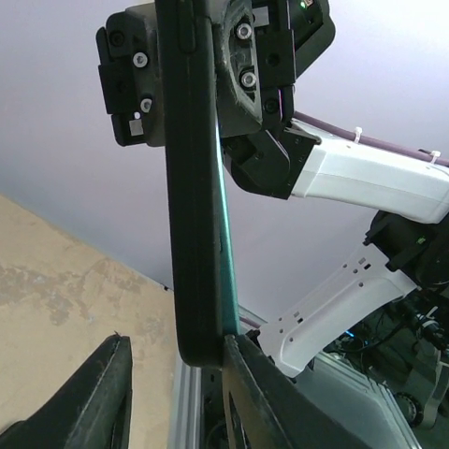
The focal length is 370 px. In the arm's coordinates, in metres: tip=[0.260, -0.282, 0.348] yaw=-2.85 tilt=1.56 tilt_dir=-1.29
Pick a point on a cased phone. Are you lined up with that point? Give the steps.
Cased phone: at (193, 188)
Spot straight below the gripper: (176, 355)
Gap right in the picture ≈ -0.017 m (measured in the arm's xy plane; from this camera angle, the point appears right of the landing spot)
Gap up in the picture ≈ 0.017 m
Picture right, in the arm's axes = (cos(yaw), sin(yaw)) = (cos(-2.85), sin(-2.85)) = (-0.958, -0.287)
Picture up, in the arm's axes = (-sin(yaw), cos(yaw)) = (0.287, -0.958)
Move = gap right × picture right + gap up × picture up = -0.017 × (-0.958, -0.287) + 0.017 × (0.287, -0.958) = (0.021, -0.011) m
New position = tip + move = (0.260, -0.282) + (0.021, -0.011) = (0.281, -0.293) m
Length of the move = √(0.021² + (-0.011)²) = 0.024 m
Lined up (within 0.02 m)? 0.024 ≥ 0.02, so no
